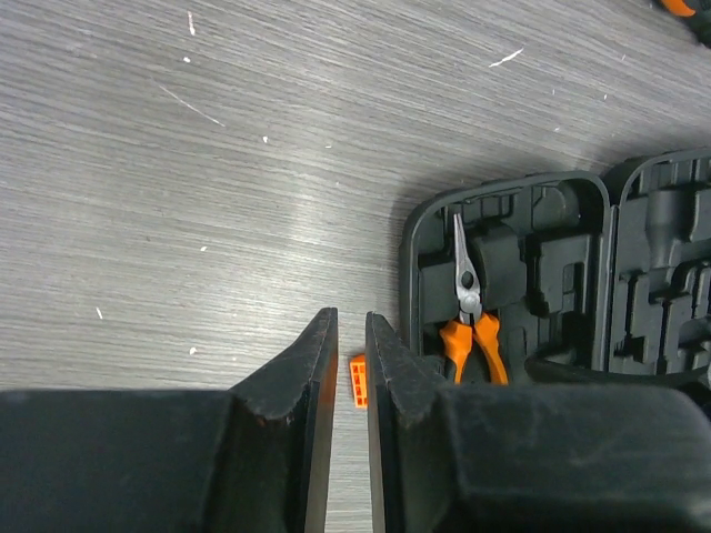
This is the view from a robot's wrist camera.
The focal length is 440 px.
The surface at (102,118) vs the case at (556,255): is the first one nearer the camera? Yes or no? yes
